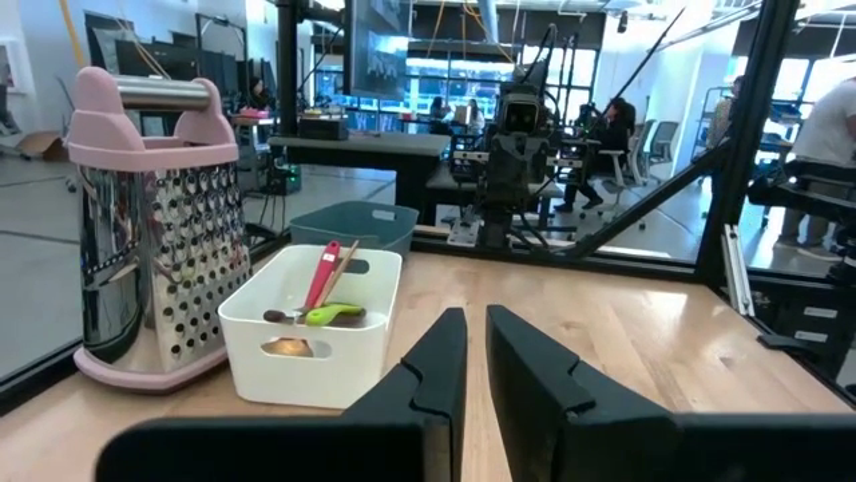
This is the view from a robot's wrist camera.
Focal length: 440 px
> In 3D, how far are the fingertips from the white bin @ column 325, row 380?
27.9 centimetres
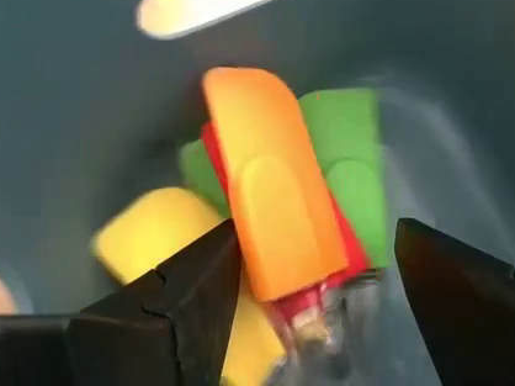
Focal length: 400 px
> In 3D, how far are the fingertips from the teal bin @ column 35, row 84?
7.6 centimetres
